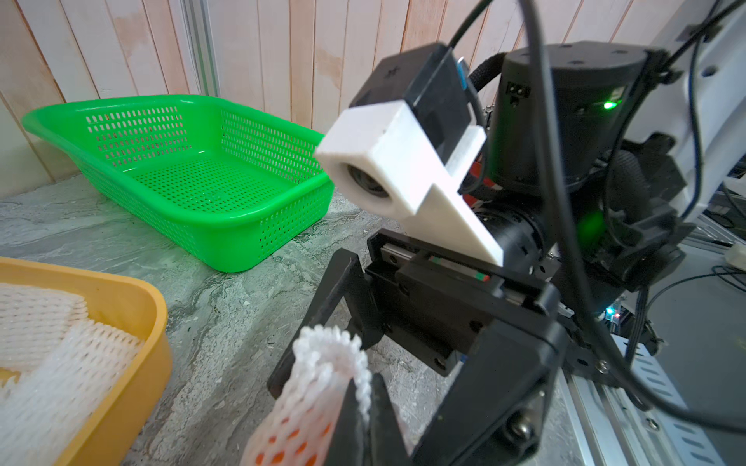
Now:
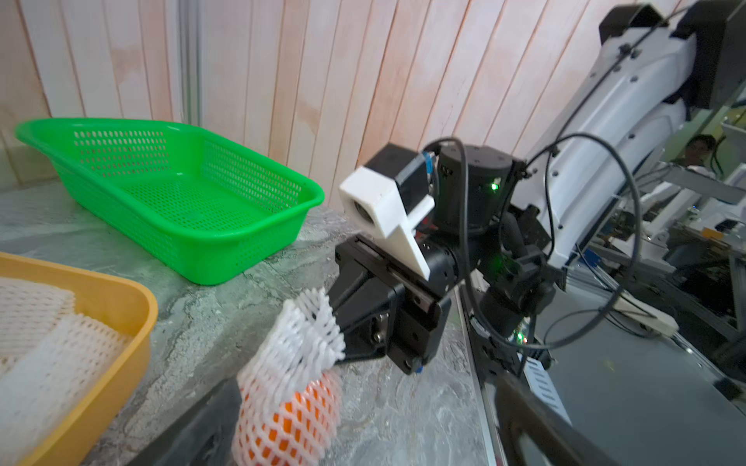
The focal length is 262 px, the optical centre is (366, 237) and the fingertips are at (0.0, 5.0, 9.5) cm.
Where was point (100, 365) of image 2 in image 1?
[115, 378]
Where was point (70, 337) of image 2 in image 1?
[80, 348]
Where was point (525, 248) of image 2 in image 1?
[648, 204]
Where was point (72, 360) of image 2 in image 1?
[84, 374]
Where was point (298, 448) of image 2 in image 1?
out of view
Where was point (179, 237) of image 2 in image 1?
[192, 224]
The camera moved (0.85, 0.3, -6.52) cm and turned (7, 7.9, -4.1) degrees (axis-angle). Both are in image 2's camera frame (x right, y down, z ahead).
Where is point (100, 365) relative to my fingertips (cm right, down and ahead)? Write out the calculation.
Match in image 1: (115, 378)
Lens distortion: small
Corrected for the turn = (115, 378) rotated by (-7, -7.9, 4.1) degrees = (-7, 428)
Disparity in x = -7 - 100 = -107 px
Pixels from centre = -7 - 366 = -373 px
Depth = (focal length * move right - pixels from centre * move ahead) / disparity = (262 * 0.85 - (-373) * (-6.52)) / (-107) = (222.7 - 2431.96) / (-107) = -2209.26 / (-107) = 20.6 cm
Right of the camera ~ -21.0 cm
Down from the camera ~ 9.4 cm
Offset = (right, down, depth) - fingertips = (-21.0, 9.4, 20.6) - (0.0, 5.0, 9.5) = (-21.0, 4.4, 11.1) cm
Between the fingers? no
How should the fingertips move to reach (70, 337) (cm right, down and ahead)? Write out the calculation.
Match in image 1: (80, 348)
Lens distortion: small
Corrected for the turn = (80, 348) rotated by (-7, -7.9, 4.1) degrees = (-50, 387)
Disparity in x = -50 - 70 = -120 px
Pixels from centre = -50 - 366 = -416 px
Depth = (focal length * move right - pixels from centre * move ahead) / disparity = (262 * 0.85 - (-416) * (-6.52)) / (-120) = (222.7 - 2712.32) / (-120) = -2489.62 / (-120) = 20.7 cm
Right of the camera ~ -23.5 cm
Down from the camera ~ 7.4 cm
Offset = (right, down, depth) - fingertips = (-23.5, 7.4, 20.7) - (0.0, 5.0, 9.5) = (-23.5, 2.4, 11.2) cm
Between the fingers? no
